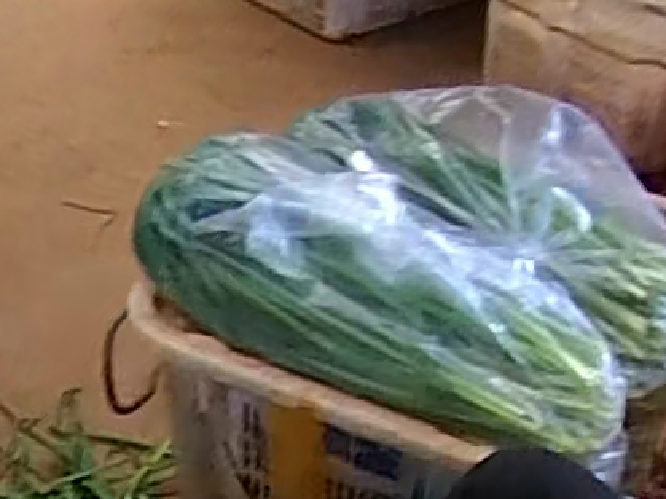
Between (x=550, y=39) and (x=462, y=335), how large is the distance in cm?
98.2

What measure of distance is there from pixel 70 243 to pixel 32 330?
0.609 ft

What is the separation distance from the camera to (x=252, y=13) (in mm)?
2121

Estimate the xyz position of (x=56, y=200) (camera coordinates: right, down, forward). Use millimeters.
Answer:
(-454, -81, 1579)

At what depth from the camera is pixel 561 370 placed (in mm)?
783

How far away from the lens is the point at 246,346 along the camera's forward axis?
0.85m

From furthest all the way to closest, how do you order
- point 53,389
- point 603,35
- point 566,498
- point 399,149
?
1. point 603,35
2. point 53,389
3. point 399,149
4. point 566,498

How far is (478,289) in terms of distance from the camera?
812 mm

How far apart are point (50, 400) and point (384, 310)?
676mm

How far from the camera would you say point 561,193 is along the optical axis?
891mm

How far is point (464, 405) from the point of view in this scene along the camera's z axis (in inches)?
30.32

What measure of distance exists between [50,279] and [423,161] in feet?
2.27

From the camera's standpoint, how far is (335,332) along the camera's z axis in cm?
79.0

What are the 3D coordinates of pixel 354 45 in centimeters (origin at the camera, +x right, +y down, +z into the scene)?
(4.7, -45.1, 216.2)

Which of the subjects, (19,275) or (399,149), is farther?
(19,275)

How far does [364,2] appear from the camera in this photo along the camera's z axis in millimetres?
2039

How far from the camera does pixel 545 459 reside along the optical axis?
2.224 ft

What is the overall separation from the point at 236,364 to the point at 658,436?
56.8 centimetres

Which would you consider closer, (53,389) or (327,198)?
(327,198)

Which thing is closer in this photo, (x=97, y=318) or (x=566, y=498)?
(x=566, y=498)

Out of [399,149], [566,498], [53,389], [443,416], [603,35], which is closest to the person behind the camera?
[566,498]

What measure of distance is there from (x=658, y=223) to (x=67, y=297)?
83.1 cm

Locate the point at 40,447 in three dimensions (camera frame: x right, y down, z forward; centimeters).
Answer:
(-35.3, 23.9, 115.4)
